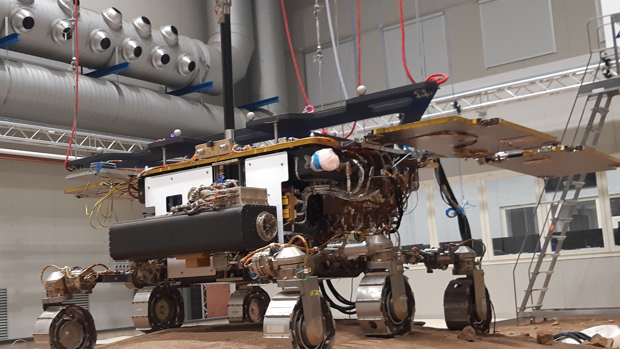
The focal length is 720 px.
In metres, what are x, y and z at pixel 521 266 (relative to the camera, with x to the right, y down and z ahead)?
(3.21, 1.40, 11.47)

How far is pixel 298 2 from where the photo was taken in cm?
1539

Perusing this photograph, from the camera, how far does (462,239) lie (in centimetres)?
622

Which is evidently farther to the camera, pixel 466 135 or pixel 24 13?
pixel 24 13

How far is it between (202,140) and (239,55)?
830 cm

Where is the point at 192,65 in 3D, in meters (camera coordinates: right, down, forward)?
(-2.08, -1.91, 12.58)

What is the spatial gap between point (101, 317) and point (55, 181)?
7.83 feet

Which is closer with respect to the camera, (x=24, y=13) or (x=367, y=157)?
(x=367, y=157)

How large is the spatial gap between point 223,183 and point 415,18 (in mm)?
10204

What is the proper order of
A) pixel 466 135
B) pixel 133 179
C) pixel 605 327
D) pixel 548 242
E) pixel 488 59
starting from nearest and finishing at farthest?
1. pixel 466 135
2. pixel 133 179
3. pixel 605 327
4. pixel 548 242
5. pixel 488 59

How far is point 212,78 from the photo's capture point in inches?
528

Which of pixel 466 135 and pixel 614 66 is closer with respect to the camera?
pixel 466 135

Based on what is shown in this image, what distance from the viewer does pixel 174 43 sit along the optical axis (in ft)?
40.4

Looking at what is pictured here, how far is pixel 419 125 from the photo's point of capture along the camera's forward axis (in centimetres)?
424

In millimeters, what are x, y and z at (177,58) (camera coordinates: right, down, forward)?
(-2297, -2011, 12342)

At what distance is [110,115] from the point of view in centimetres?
1123

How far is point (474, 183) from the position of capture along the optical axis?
1225cm

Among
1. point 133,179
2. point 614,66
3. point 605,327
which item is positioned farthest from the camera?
point 614,66

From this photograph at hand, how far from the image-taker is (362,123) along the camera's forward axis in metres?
12.1

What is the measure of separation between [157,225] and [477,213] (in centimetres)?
864

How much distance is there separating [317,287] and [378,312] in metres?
0.75

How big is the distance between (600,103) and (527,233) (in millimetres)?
2366

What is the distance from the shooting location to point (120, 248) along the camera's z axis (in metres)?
4.61
